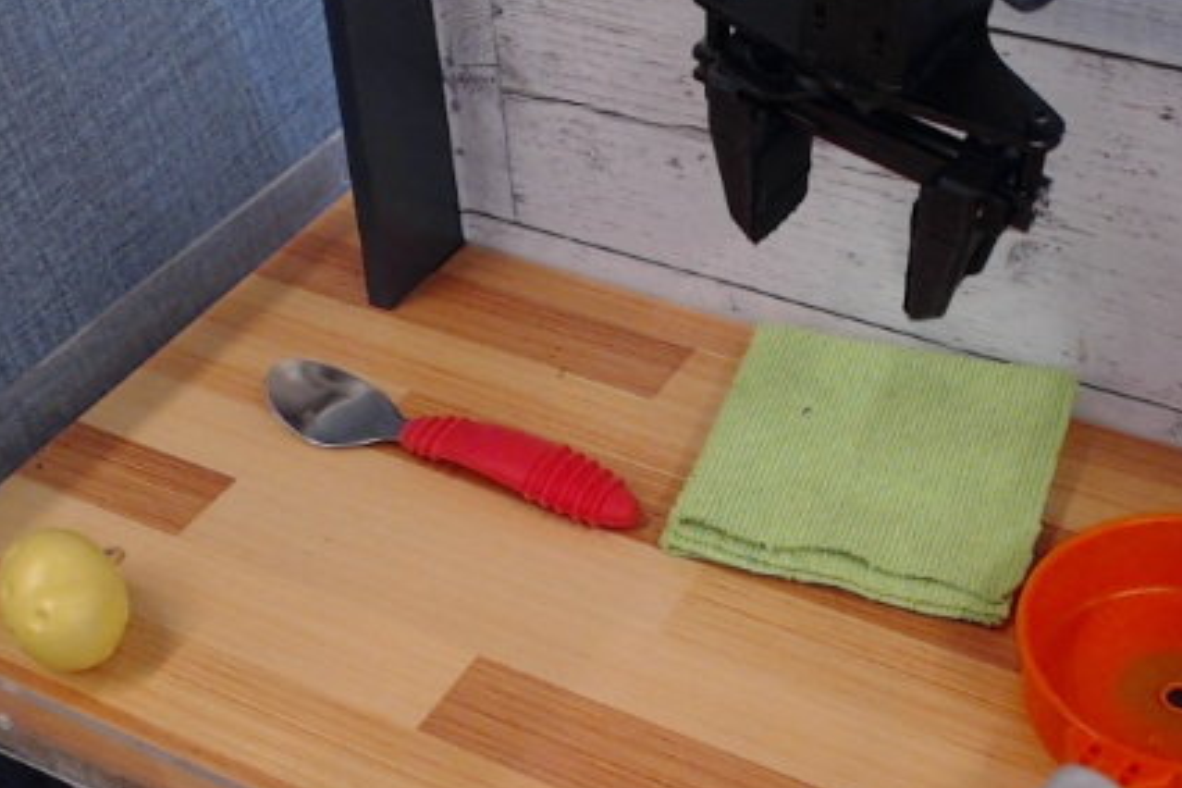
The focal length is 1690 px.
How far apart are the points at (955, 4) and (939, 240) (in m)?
0.06
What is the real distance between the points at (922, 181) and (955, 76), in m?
0.03
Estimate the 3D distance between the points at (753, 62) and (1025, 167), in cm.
7.7
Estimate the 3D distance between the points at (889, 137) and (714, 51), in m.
0.06
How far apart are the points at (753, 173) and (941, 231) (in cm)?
5.9
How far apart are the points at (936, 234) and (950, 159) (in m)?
0.02
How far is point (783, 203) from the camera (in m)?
0.47
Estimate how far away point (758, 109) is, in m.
0.43
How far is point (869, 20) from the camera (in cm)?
38.4
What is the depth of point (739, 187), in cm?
45.1
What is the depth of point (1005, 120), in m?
0.39
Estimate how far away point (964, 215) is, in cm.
40.5
